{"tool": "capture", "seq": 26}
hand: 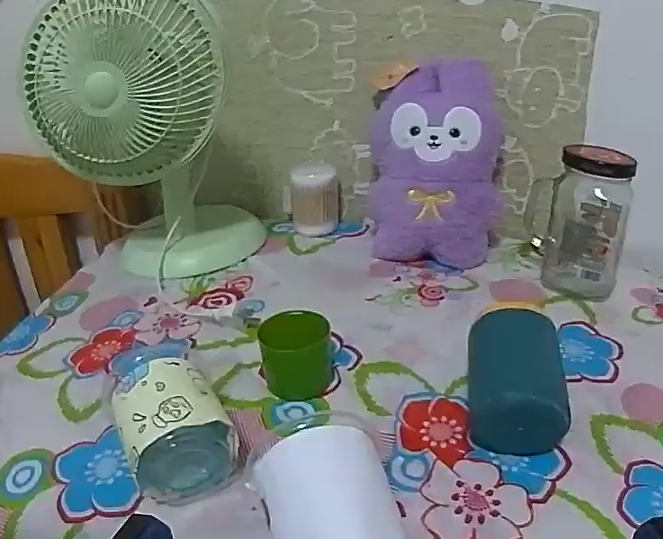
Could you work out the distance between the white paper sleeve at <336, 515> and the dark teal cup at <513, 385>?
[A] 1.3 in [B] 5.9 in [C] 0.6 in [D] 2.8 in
B

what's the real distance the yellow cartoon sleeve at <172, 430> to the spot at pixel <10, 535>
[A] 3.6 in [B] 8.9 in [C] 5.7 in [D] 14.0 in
C

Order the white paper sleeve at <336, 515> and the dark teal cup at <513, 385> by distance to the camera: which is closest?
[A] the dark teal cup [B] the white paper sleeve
B

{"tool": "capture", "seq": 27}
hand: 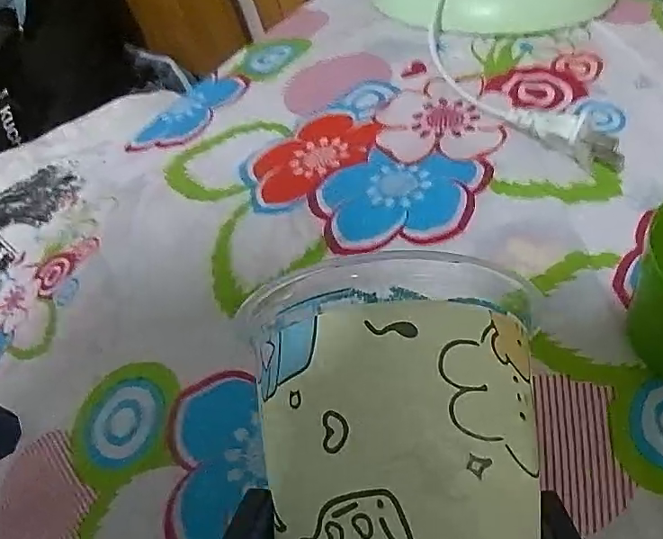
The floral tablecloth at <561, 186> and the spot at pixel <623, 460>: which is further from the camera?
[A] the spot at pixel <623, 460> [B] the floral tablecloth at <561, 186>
B

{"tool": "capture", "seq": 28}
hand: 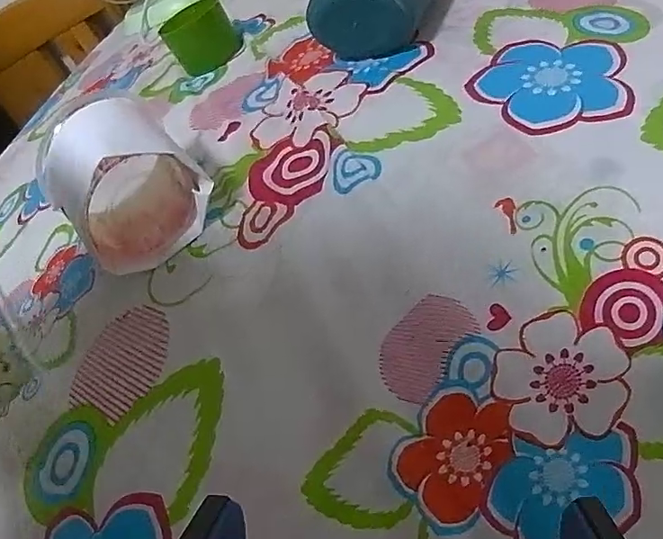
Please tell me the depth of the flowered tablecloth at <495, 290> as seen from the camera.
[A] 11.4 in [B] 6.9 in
B

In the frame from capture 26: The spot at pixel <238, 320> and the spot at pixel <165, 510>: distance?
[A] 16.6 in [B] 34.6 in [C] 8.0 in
C

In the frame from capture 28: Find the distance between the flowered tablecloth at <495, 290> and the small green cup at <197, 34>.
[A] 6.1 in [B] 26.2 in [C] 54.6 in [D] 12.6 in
D

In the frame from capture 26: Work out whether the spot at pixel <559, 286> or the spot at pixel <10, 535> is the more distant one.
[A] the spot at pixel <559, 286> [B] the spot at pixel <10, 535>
A

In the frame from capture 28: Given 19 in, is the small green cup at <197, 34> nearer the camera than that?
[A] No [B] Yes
B

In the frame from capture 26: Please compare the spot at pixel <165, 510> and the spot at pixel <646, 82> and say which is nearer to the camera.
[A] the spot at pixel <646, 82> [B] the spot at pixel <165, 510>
B

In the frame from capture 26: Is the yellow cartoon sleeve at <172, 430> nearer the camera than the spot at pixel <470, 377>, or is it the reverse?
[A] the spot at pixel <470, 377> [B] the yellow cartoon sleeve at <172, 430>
B

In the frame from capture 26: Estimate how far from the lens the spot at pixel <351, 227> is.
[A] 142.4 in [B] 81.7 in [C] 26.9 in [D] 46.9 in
C

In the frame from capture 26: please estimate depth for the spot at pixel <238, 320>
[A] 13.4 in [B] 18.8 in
B

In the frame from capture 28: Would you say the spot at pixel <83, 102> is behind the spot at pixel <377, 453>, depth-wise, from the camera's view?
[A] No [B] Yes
B

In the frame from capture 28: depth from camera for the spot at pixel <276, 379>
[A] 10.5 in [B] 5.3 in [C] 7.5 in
C

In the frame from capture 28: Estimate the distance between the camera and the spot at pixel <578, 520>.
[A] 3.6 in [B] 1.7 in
A

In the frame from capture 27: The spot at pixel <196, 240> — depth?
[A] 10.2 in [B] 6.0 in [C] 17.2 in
A

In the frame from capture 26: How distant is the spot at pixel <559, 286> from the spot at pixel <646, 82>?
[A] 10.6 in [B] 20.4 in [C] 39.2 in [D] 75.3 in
A

